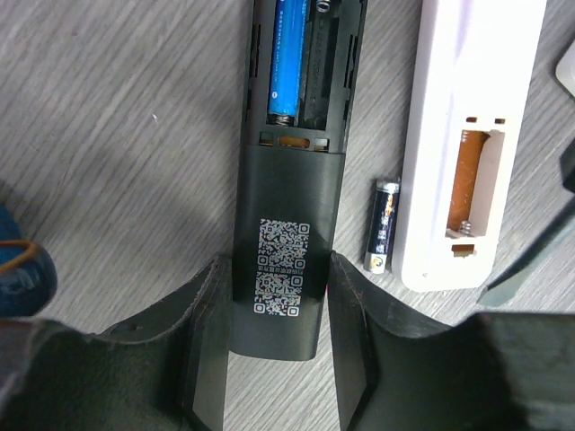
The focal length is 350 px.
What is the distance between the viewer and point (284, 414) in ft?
0.60

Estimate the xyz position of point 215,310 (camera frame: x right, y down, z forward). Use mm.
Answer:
(-21, 27, 102)

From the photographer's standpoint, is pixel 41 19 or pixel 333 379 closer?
pixel 41 19

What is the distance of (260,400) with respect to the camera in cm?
17.6

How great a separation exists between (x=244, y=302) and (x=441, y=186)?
93 millimetres

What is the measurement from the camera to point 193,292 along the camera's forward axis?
3.86 inches

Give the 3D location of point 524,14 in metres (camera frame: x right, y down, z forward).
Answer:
(0.091, -0.078, 0.134)

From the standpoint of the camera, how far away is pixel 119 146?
0.13 meters

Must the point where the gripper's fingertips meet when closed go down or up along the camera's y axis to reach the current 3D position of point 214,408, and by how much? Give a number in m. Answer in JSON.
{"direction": "down", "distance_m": 0.038}

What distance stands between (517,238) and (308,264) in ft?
0.40

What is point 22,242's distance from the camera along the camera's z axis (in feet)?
0.29

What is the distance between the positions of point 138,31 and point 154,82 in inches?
0.67

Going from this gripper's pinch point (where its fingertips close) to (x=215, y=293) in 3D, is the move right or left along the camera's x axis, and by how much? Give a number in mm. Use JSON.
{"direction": "left", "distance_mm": 18}

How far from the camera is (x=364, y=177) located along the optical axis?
0.16 meters

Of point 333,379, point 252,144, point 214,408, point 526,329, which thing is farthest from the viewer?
point 333,379

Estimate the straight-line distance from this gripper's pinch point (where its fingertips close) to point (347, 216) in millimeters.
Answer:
37

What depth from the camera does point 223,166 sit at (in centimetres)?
14.1

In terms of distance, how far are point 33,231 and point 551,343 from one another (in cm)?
15.7

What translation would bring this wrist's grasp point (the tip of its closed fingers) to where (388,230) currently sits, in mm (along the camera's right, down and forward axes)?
(47, -13, 6)

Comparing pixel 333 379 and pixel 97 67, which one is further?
pixel 333 379

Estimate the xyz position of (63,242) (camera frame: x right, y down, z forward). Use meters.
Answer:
(-0.087, 0.010, 0.136)

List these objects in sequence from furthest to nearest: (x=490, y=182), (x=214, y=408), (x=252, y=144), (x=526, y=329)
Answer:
(x=490, y=182) → (x=252, y=144) → (x=214, y=408) → (x=526, y=329)

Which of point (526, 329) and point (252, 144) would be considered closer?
point (526, 329)

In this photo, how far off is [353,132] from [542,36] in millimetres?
97

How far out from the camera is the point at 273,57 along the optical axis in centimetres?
12.1

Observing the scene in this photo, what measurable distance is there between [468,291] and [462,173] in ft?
0.23

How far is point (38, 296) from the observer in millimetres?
82
